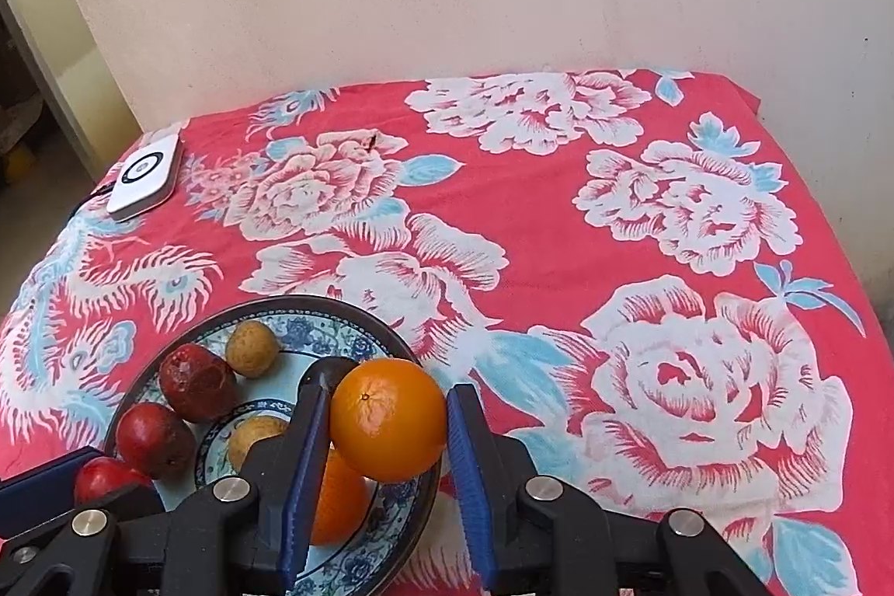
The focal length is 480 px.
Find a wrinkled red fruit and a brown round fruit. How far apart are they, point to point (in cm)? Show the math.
Wrinkled red fruit: at (197, 383), depth: about 17.3 cm
Brown round fruit: at (254, 348), depth: about 18.8 cm
Difference in the image plane: about 2.4 cm
Depth difference = 18.8 - 17.3 = 1.5 cm
Straight-line distance = sqrt(difference in the image plane^2 + depth difference^2) = sqrt(2.4^2 + 1.5^2) = 2.8 cm
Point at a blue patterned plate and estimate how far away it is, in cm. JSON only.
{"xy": [340, 580], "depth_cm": 13.2}
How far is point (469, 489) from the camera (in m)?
0.086
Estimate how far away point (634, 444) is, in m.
0.146
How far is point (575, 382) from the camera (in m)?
0.168
